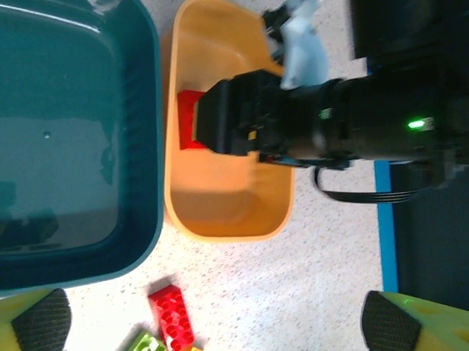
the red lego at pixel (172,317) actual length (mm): 66
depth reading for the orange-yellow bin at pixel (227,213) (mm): 398
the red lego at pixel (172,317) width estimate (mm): 33
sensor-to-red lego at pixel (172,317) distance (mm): 334
